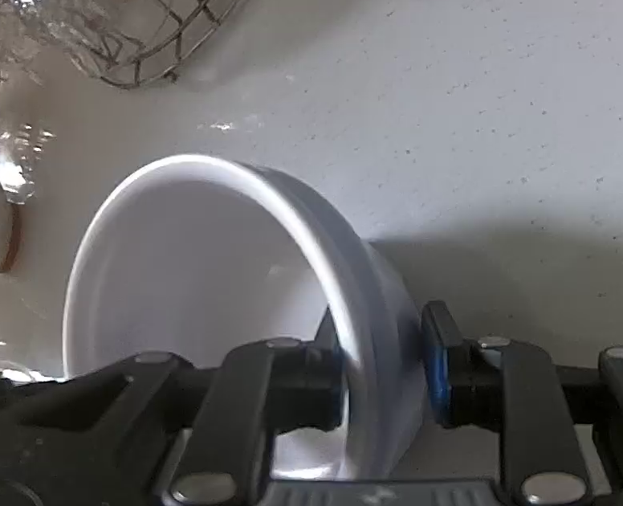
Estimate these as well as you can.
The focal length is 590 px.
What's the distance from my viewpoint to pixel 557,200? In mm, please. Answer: From the viewpoint of this photo, pixel 557,200 is 170 millimetres away.
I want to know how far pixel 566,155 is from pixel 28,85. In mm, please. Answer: The segment joining pixel 566,155 and pixel 28,85 has a length of 420 millimetres.
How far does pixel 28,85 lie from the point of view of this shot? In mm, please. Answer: The depth of pixel 28,85 is 432 millimetres.
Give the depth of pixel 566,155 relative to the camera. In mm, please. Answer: In this image, the depth of pixel 566,155 is roughly 170 millimetres.
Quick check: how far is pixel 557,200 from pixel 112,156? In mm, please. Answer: As the crow flies, pixel 557,200 to pixel 112,156 is 249 millimetres.
